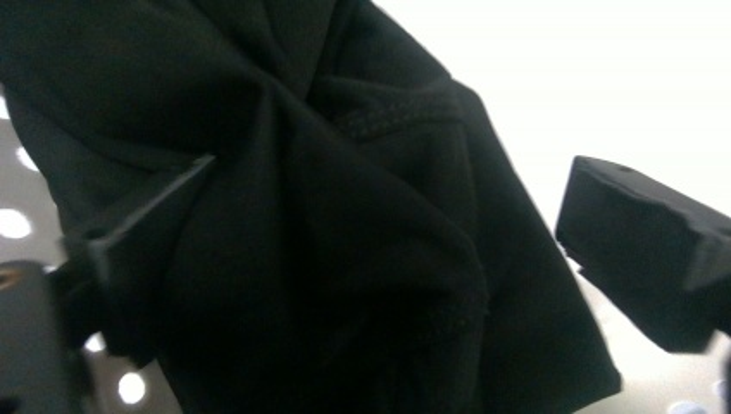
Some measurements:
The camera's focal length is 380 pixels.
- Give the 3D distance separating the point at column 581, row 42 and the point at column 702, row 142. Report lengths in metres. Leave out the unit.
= 0.050
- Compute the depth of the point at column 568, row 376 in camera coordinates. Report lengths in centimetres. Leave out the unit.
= 9.7
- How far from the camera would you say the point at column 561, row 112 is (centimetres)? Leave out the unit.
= 11.6
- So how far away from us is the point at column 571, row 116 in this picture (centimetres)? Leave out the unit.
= 11.6
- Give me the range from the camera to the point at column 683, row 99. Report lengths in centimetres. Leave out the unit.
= 11.5
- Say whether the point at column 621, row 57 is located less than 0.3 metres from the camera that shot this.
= Yep.
